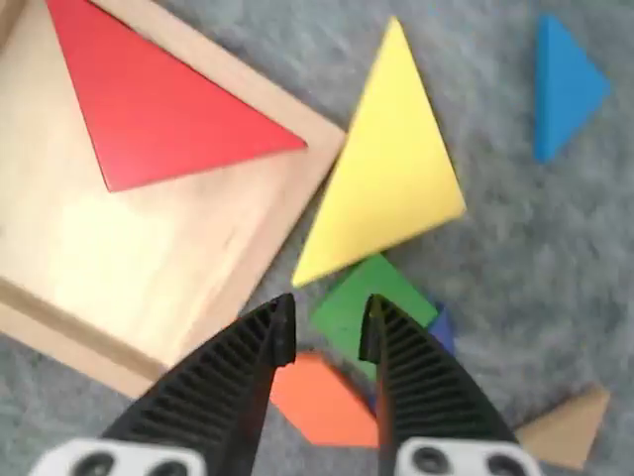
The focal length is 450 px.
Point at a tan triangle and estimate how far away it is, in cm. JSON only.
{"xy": [565, 431], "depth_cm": 17.9}
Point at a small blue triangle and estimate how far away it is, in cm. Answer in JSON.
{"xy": [565, 84], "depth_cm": 15.5}
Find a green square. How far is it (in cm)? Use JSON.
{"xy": [396, 292], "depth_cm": 16.5}
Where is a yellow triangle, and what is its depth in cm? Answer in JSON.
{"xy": [390, 189], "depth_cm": 15.7}
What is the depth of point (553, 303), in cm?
17.6
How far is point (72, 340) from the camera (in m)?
0.16
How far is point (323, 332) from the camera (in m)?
0.17
